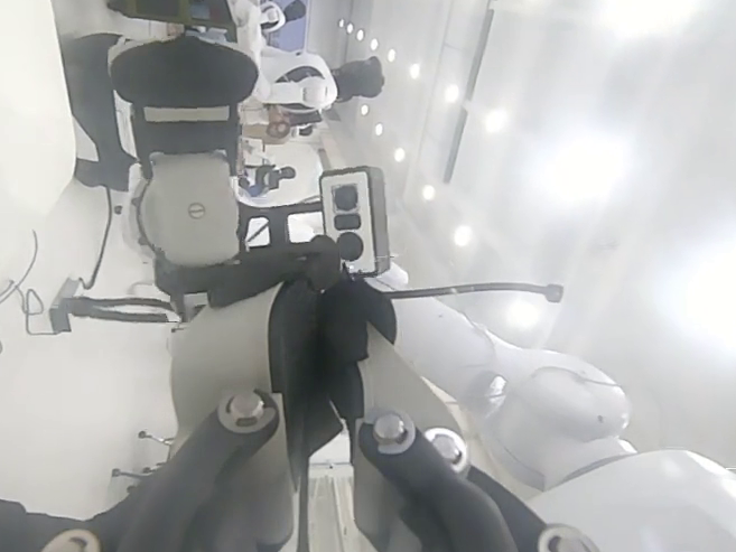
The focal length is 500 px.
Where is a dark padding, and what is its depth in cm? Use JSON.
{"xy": [182, 72], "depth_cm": 19.2}
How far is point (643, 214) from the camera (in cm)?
414.1
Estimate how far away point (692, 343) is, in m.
3.84
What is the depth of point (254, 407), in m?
0.09
